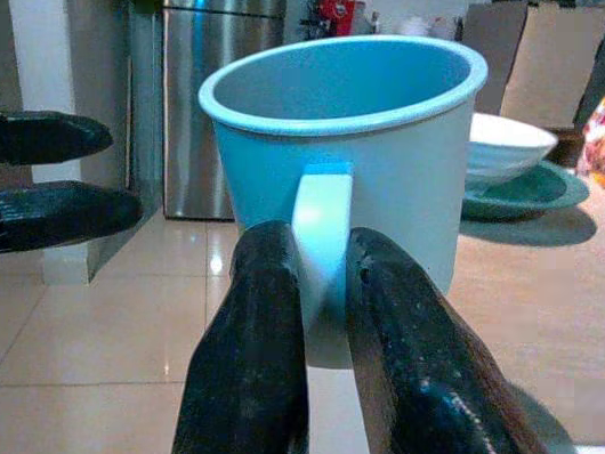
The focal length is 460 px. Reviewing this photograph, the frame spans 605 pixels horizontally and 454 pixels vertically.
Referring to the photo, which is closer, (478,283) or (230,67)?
(230,67)

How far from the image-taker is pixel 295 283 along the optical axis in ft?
0.243

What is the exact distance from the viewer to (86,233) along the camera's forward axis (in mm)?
178

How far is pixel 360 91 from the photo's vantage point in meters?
0.179

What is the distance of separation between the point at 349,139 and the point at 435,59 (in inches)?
2.79

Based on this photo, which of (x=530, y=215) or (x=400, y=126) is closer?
(x=400, y=126)

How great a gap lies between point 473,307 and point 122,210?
209 millimetres

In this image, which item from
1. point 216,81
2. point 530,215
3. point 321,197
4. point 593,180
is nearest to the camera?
point 321,197

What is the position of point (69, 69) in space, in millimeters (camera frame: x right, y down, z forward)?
(-551, -373, 1056)

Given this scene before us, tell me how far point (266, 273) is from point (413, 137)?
0.056 m

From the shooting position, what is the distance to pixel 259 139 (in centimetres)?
11.2

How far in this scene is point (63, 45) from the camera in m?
1.031

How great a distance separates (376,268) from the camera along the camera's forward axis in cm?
7.8

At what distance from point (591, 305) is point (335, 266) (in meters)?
0.279

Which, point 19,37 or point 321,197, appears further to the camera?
point 19,37

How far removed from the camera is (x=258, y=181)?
12.1 cm

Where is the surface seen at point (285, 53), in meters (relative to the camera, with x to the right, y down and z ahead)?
(-0.006, -0.065, 0.171)

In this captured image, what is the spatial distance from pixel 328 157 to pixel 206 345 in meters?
0.058

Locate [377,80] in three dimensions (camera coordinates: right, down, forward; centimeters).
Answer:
(2.8, -5.6, 17.5)

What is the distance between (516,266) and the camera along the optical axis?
34.1 cm

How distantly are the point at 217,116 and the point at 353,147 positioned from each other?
0.124 ft

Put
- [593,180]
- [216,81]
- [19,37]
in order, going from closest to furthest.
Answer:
[216,81] → [593,180] → [19,37]

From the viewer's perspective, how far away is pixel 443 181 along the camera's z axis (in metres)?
0.126
